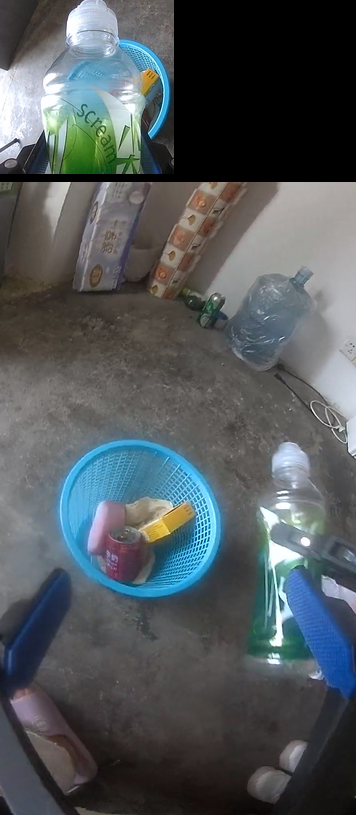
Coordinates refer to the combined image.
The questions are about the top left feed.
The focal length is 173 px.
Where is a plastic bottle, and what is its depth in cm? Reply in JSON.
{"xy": [94, 126], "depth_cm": 8.0}
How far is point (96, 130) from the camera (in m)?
0.08
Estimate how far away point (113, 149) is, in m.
0.08
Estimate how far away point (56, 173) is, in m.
0.08
